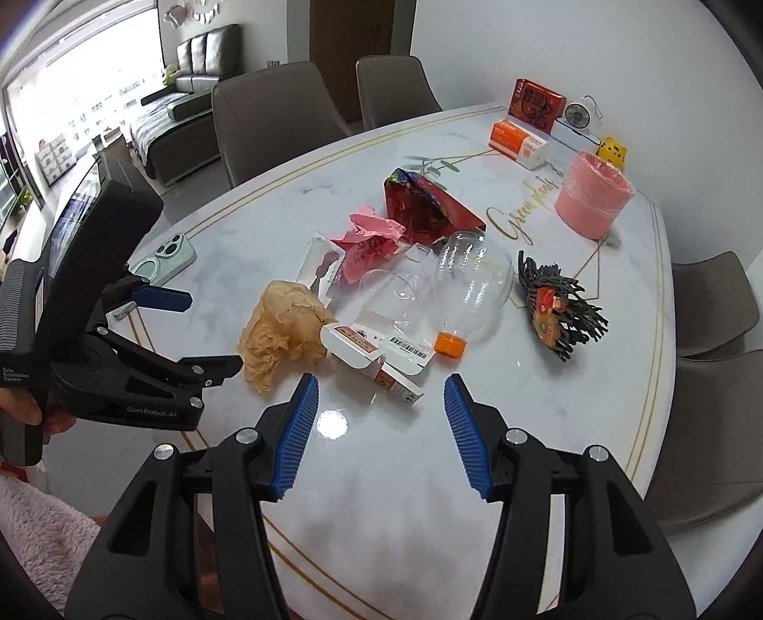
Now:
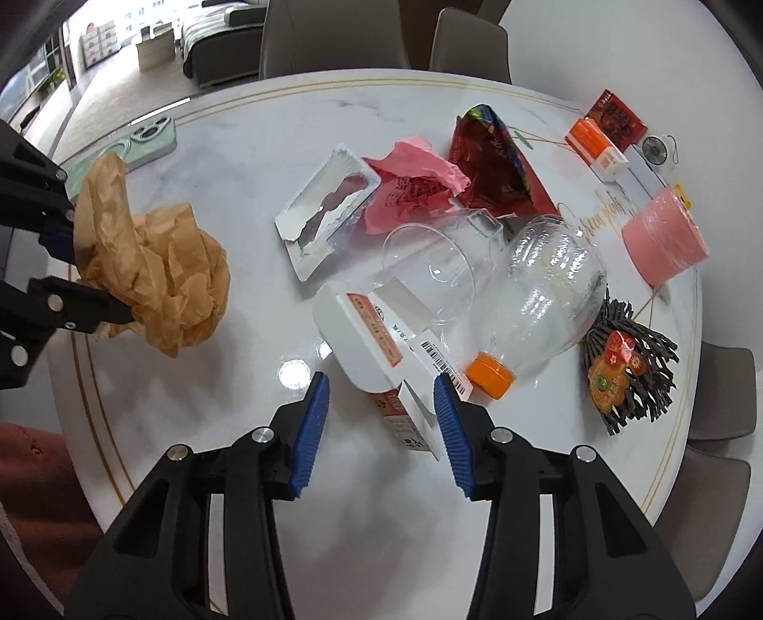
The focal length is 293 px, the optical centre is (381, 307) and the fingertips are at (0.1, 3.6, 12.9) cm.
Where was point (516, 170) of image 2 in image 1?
[434, 207]
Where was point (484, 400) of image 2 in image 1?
[449, 363]
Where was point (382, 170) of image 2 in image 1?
[345, 243]
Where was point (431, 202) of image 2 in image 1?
[384, 249]
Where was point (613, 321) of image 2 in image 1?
[537, 282]
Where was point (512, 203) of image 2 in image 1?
[440, 229]
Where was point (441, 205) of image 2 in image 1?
[390, 249]
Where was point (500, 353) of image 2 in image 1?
[453, 329]
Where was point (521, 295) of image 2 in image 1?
[464, 287]
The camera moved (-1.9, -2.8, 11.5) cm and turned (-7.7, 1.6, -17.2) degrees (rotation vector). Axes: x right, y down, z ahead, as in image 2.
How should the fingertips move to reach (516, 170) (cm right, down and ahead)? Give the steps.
In image 1: (434, 207)
Lens distortion: too large to triangulate
Estimated depth ≈ 21.8 cm
Right of the camera ≈ 11.9 cm
Down from the camera ≈ -12.0 cm
Offset = (right, down, depth) - fingertips = (11.9, -12.0, 21.8) - (0.1, 3.6, 12.9) = (11.8, -15.6, 8.9) cm
Between the fingers? no
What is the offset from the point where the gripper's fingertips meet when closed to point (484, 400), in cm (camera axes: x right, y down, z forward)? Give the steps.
In image 1: (449, 363)
Lens distortion: too large to triangulate
Estimated depth ≈ 18.9 cm
Right of the camera ≈ 7.2 cm
Down from the camera ≈ 6.5 cm
Offset = (right, down, depth) - fingertips = (7.2, 6.5, 18.9) - (0.1, 3.6, 12.9) = (7.1, 2.9, 6.0) cm
Between the fingers? no
